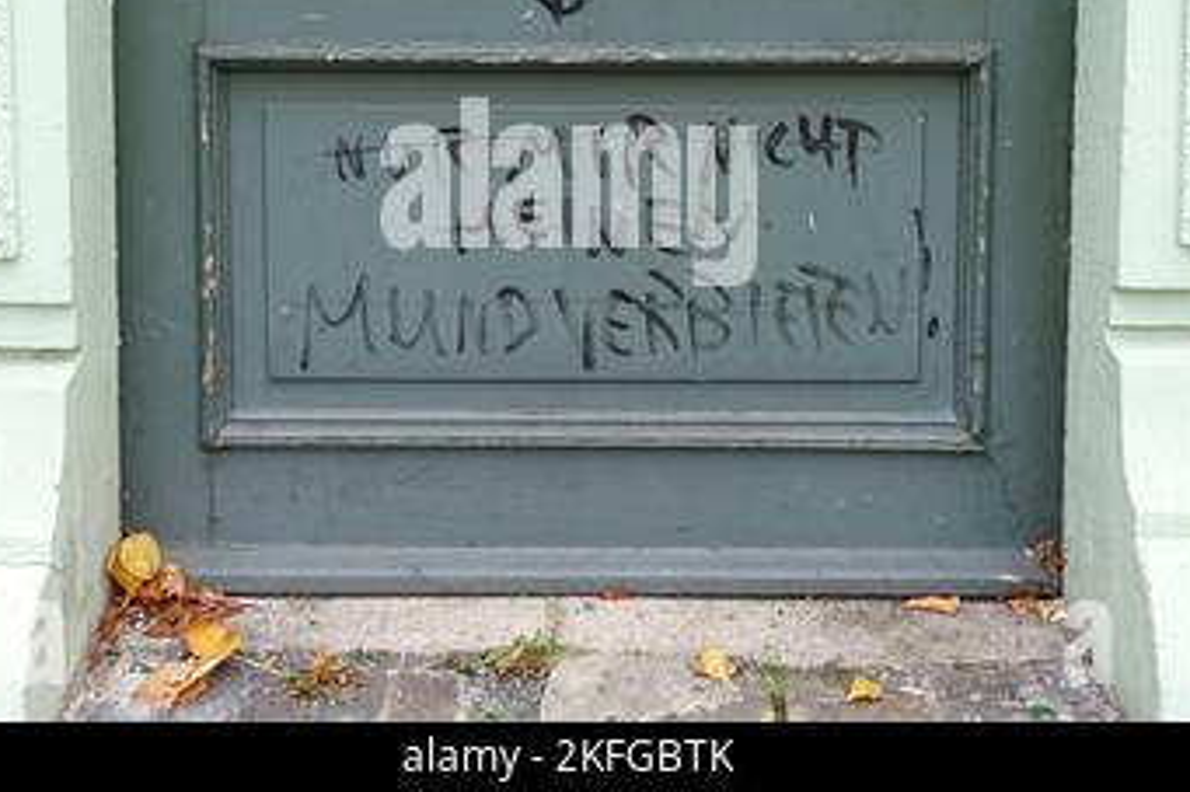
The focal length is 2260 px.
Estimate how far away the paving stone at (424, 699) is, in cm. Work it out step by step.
Edge pixels: (383, 696), (460, 696)
Actual size ≈ 11.1 cm
Size in the image = 460 − 383 = 77 px
Distance from the camera = focal length × actual size / size in the image = 2260 × 11.1 / 77 = 325.8 cm
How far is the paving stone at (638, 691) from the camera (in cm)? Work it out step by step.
Edge pixels: (543, 690), (738, 689)
Actual size ≈ 27.9 cm
Size in the image = √((738 − 543)² + (690 − 689)²) = 195 px
Distance from the camera = focal length × actual size / size in the image = 2260 × 27.9 / 195 = 323.4 cm
